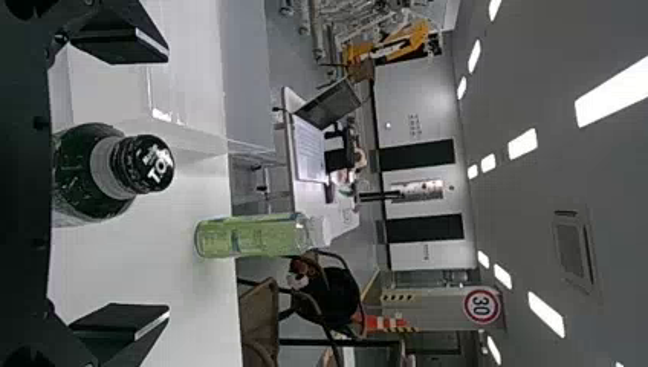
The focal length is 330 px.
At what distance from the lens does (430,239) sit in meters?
7.498

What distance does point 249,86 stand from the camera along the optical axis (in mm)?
520

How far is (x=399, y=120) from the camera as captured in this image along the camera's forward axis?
24.515 feet

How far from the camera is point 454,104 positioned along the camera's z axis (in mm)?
7362
